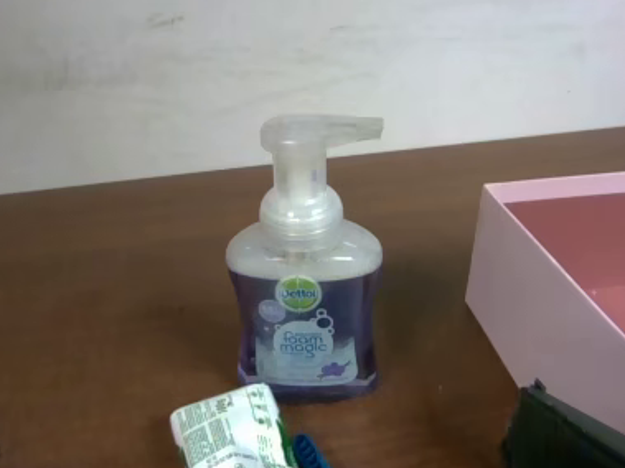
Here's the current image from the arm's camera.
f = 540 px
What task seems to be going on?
Unclear, perhaps tidying items into a box.
How far is the surface at (573, 394) from where the picture was taken? Round it.
26 centimetres
What's the camera depth reading for the surface at (30, 430)? Round it.
30 centimetres
Need depth of the surface at (386, 264) from the camera. Round it.
44 centimetres
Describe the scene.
A Dettol foam soap dispenser with purple liquid stands on a dark brown wooden table against a pale wall. An open pink box is on the right, and a white and green printed item lies in front of the dispenser beside a small blue object. Part of something black shows at the lower right edge.
camera distance: the surface at (55, 91) less than the pump bottle at (304, 269)?
no
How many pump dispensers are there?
There is one pump dispenser.
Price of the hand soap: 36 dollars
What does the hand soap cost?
36 dollars
